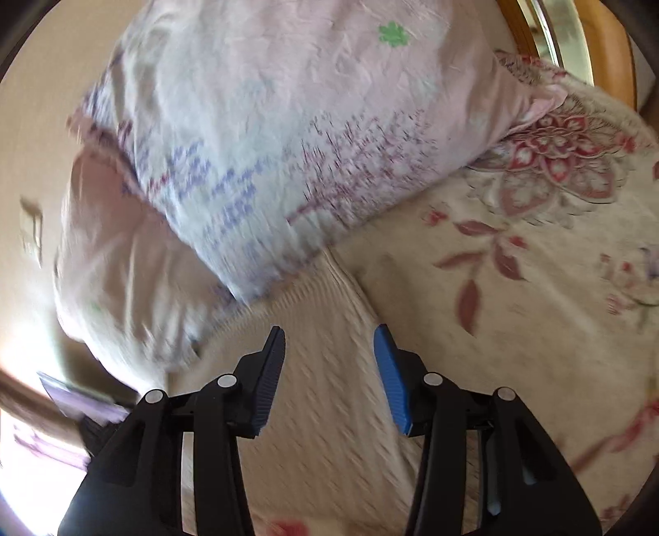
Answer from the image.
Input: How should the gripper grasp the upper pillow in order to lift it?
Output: Pinch a corner or edge firmly
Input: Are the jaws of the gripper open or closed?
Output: The jaws of the gripper are open.
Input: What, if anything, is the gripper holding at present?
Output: The gripper is not holding anything.
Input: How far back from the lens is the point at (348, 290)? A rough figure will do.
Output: 23cm
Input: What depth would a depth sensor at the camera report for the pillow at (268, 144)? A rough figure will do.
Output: 18cm
